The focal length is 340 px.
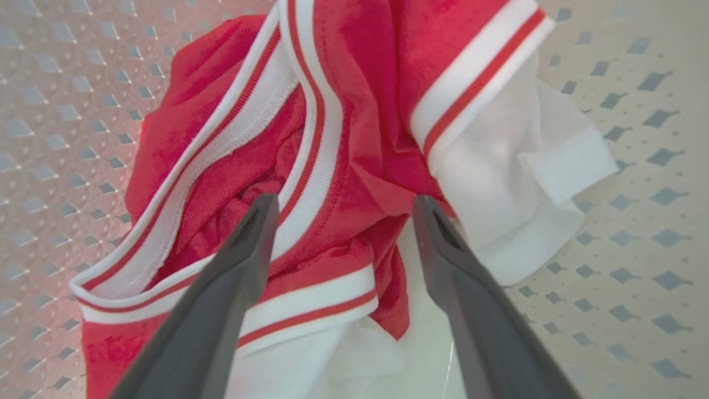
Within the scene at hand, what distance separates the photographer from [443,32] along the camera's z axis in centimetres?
9.4

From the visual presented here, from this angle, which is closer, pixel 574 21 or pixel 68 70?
pixel 68 70

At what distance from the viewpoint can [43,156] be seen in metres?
0.103

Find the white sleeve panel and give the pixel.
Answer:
(516,177)

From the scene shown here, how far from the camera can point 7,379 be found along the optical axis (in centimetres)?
10.0

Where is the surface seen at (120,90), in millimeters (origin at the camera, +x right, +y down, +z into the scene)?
(-93, -43, 126)

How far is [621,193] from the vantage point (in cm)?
13.3

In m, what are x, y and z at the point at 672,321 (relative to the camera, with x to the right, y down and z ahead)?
(0.105, 0.040, 0.114)

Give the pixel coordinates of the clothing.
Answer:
(363,73)

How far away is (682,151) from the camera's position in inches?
4.44

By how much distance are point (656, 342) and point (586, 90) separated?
97mm

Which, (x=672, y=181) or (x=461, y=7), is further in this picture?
(x=672, y=181)

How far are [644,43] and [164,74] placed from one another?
7.33 inches

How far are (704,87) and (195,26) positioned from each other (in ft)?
0.618

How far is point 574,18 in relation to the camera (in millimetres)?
125

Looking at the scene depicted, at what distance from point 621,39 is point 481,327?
119 mm

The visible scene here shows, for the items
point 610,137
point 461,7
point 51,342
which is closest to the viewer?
point 461,7

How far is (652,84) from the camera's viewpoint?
0.118 metres

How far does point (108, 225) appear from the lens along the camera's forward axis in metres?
0.135
